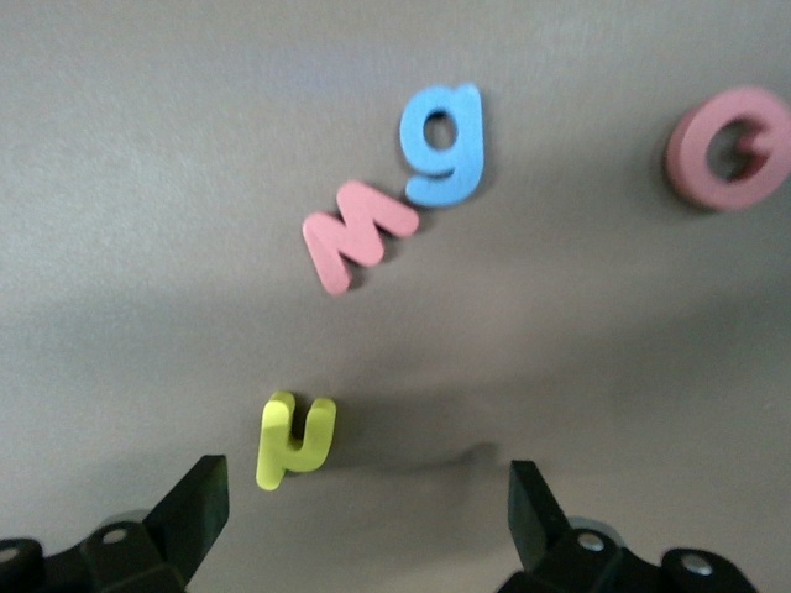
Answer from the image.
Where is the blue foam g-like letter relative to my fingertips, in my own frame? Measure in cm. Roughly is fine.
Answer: right 3, up 10 and back 2
